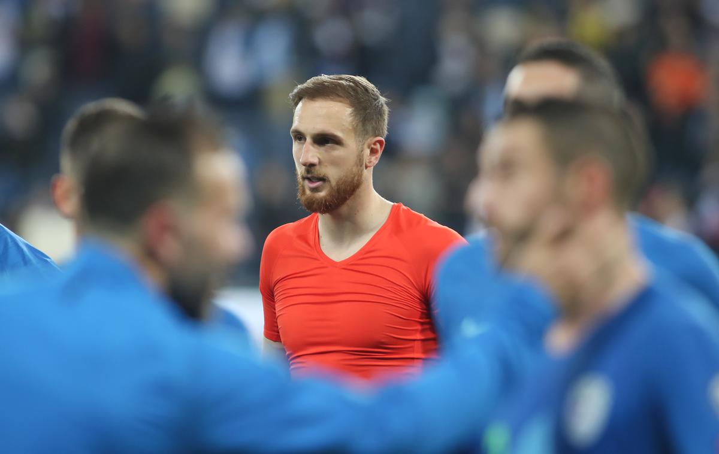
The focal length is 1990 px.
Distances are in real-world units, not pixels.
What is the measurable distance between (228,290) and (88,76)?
864cm

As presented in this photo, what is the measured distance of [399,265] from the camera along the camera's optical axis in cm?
956

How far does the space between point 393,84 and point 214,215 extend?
25.4 meters

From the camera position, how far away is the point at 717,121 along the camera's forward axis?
2595cm

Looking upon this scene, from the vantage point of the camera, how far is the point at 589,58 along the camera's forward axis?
7449 mm

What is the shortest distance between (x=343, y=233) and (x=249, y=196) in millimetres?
17745

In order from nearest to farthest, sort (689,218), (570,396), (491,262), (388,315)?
(570,396), (491,262), (388,315), (689,218)

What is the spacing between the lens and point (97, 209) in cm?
505

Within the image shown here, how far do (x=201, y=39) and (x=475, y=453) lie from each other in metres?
25.9

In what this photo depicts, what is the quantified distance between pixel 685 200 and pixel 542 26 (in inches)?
173

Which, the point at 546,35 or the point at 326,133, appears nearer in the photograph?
the point at 326,133

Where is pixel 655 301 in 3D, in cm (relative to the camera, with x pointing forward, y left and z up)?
(478, -71, -18)

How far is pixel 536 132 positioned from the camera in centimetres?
505

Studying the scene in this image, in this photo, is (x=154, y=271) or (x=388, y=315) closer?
(x=154, y=271)

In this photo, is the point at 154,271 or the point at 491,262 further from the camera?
the point at 491,262

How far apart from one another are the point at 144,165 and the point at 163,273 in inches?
11.4

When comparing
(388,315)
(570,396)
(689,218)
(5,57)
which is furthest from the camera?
(5,57)

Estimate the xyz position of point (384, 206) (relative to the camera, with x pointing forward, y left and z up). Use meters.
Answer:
(10.15, -0.13, 0.10)

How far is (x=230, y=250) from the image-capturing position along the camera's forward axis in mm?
5133

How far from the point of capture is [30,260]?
8.44m

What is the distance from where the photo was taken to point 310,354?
31.3 feet

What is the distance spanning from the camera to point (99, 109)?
24.9 ft

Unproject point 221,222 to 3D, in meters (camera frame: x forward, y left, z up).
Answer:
(5.12, 0.35, 0.01)
